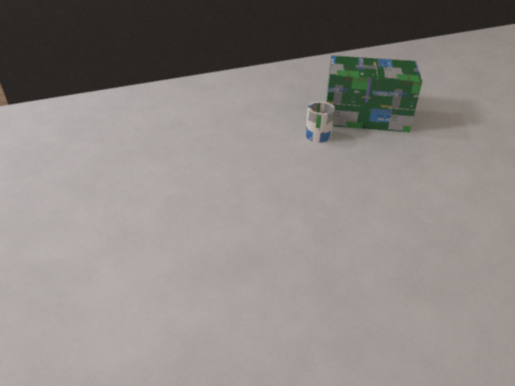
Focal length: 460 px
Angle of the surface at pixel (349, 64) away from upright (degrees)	90
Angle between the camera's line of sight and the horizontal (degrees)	39
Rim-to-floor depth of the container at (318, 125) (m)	0.042
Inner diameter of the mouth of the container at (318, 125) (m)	0.032
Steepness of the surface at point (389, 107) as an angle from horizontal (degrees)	90
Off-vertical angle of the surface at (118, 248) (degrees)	90
